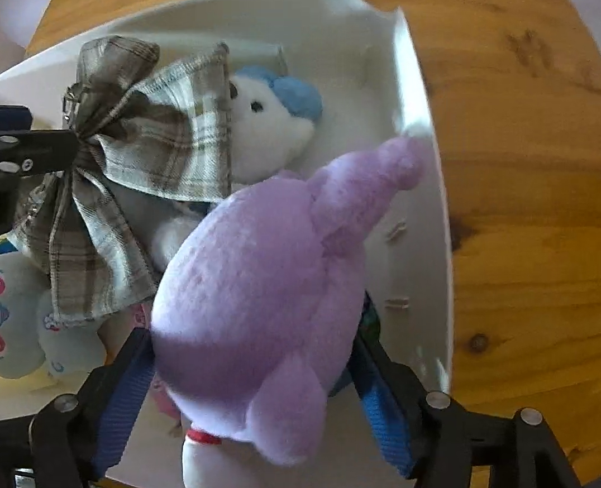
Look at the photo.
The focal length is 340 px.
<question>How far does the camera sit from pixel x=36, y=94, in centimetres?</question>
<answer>About 17.3 cm</answer>
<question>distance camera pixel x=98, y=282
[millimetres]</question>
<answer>About 145 mm</answer>
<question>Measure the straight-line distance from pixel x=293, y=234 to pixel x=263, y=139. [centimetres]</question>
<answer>About 7.0 cm</answer>
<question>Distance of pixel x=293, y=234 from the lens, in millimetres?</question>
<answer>About 97 mm</answer>
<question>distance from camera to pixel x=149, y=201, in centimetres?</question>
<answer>About 14.4 cm</answer>
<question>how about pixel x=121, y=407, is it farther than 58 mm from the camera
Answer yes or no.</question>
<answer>Yes</answer>
